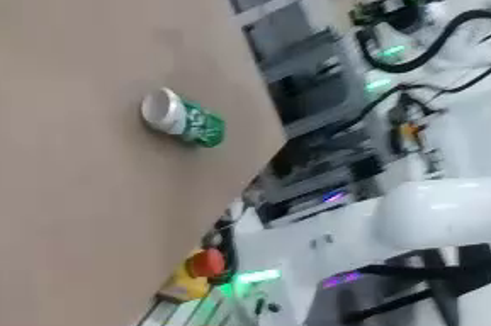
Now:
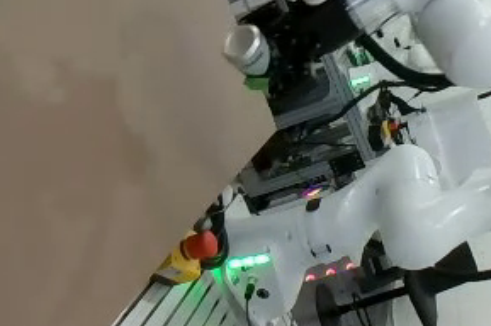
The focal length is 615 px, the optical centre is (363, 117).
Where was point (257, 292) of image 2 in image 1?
[267, 307]
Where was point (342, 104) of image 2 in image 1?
[360, 108]
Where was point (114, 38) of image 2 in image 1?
[110, 59]
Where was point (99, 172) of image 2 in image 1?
[94, 198]
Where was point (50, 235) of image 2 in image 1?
[42, 264]
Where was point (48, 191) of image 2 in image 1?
[40, 220]
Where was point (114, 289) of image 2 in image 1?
[111, 315]
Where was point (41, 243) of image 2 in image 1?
[34, 273]
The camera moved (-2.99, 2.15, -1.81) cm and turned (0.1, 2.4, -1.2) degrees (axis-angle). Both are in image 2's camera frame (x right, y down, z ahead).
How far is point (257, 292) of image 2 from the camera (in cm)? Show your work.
Match in image 1: (267, 307)
Lens distortion: too large to triangulate
Depth ~ 104.5 cm
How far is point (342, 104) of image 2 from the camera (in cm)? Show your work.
Match in image 1: (360, 108)
Lens distortion: small
With the camera's turn undone = (360, 108) rotated by (-0.1, -2.4, 1.2) degrees = (334, 109)
Disparity in x = 334 - 342 = -8 px, too small to triangulate
Depth ~ 272.1 cm
